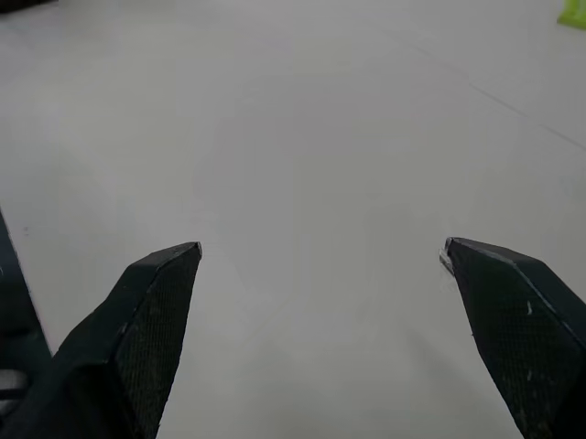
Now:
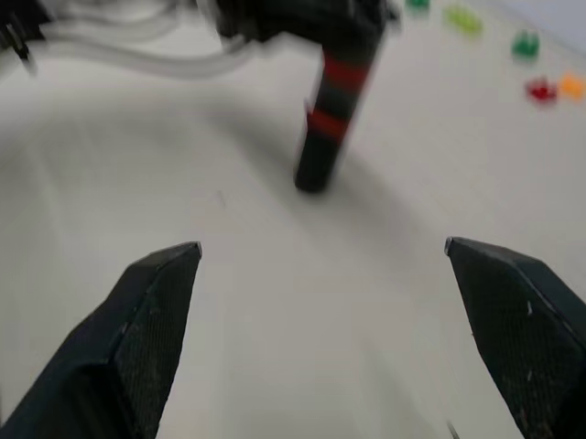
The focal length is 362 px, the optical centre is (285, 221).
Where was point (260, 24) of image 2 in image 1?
out of view
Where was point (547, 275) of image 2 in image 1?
on the gripper
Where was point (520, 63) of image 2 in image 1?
out of view
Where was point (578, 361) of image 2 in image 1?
on the gripper
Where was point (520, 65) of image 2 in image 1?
out of view
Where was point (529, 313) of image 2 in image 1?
on the gripper
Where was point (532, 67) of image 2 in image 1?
out of view
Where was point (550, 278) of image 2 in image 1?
on the gripper
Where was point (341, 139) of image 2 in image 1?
moved
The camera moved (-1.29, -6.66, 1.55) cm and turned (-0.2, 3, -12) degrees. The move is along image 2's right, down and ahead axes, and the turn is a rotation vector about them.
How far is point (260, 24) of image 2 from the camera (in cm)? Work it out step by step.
Match in image 1: out of view, so can't triangulate
Estimated depth ~ 21.2 cm
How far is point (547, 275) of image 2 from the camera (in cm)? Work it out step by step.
Match in image 1: it moves with the camera, so can't triangulate
Estimated depth ~ 7.0 cm
